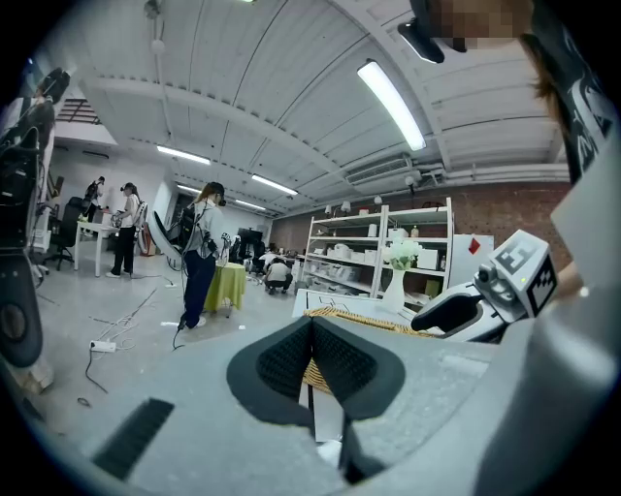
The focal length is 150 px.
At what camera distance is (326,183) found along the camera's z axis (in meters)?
3.673

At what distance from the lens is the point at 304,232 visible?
5.166 m

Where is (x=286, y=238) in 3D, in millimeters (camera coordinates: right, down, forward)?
(-923, -253, 5677)

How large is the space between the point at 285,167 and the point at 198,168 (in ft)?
9.225

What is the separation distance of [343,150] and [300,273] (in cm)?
315.4

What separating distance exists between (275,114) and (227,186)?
376.3cm

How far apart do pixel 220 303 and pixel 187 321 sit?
0.438m

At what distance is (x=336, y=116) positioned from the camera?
167.7 centimetres

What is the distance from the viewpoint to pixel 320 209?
4838 mm

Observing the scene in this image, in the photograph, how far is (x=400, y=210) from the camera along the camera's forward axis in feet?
8.911

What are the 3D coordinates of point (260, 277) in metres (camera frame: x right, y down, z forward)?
(-1.583, 1.035, 4.468)

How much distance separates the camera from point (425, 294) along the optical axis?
176.3 cm

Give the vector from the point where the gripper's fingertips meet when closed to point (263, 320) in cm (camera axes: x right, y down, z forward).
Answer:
(-67.2, 101.5, 178.2)

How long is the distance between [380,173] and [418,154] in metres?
0.764

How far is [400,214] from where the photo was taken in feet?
7.166

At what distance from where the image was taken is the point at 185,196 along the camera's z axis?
4.527 meters

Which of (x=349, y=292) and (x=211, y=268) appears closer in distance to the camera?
(x=211, y=268)

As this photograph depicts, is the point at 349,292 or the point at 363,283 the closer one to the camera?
the point at 349,292

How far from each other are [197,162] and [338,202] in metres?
4.305

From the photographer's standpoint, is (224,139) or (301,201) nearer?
(224,139)

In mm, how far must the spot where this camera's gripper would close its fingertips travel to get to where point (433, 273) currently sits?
2188

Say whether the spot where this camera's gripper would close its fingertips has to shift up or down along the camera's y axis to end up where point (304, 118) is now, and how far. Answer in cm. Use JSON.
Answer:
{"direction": "up", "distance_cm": 196.9}

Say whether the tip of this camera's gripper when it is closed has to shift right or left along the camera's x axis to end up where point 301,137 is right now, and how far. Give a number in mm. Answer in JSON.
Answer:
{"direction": "left", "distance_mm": 164}

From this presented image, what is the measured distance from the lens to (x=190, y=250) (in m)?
1.110

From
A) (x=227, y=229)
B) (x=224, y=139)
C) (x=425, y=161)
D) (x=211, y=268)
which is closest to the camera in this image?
(x=211, y=268)

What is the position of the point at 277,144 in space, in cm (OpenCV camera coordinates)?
(-62.3, -195.0, 247.4)

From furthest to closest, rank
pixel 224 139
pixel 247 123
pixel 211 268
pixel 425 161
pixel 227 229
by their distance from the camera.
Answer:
pixel 227 229
pixel 224 139
pixel 425 161
pixel 247 123
pixel 211 268
